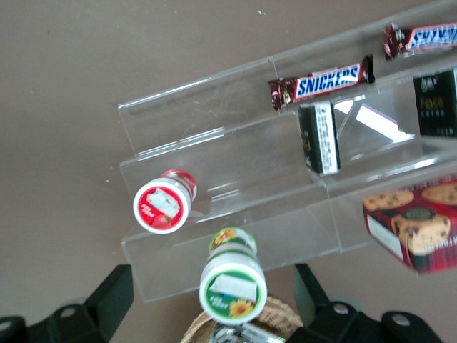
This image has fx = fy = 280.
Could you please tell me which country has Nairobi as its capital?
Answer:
Nairobi is the capital of Kenya.
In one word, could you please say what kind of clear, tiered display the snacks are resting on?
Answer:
Shelf
to get to the green gum at column 233, row 285, which way does the gripper go and how far on each axis
Answer:
1.0cm to the right, 4.3cm down and 5.5cm forward, relative to the hand.
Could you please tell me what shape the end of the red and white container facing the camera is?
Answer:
The end facing the camera is round.
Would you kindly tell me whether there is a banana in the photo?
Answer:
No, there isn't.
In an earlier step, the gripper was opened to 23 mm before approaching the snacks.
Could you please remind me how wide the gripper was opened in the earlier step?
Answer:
23 mm
